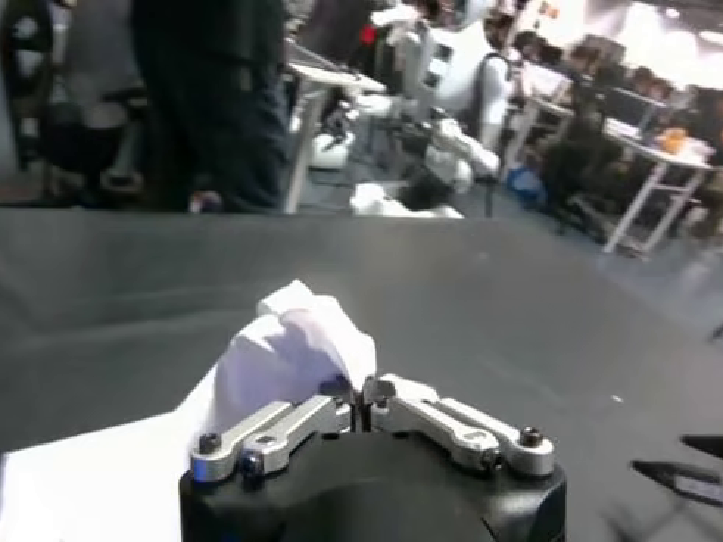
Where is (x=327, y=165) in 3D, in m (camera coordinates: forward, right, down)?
(3.105, -0.222, -0.675)

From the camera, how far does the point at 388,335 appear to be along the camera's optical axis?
497 mm

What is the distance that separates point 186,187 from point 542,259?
872 millimetres

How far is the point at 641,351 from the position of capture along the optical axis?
25.76 inches

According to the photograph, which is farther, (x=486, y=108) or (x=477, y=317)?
(x=486, y=108)

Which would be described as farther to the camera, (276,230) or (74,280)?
(276,230)

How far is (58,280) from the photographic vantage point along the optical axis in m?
0.405

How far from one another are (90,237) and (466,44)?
6.219ft

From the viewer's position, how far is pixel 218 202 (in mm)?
1228

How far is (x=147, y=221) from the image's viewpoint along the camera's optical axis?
0.523 m

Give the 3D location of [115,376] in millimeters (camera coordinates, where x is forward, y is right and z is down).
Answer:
(347, -182, 78)

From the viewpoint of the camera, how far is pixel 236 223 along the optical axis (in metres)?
0.580

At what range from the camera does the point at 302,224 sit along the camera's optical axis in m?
0.630

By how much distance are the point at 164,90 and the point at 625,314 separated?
1017 millimetres

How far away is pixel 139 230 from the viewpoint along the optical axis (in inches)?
19.86

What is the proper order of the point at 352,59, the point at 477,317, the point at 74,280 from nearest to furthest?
the point at 74,280
the point at 477,317
the point at 352,59

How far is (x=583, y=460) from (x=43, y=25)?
157.2cm

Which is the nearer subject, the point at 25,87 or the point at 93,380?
the point at 93,380

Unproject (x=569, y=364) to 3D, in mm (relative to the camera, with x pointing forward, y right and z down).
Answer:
(570, 239, 108)

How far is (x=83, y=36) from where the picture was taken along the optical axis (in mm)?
1298

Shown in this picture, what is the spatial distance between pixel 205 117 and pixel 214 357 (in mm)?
839

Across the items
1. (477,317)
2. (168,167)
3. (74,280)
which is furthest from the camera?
(168,167)

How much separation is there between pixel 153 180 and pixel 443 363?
102.5cm
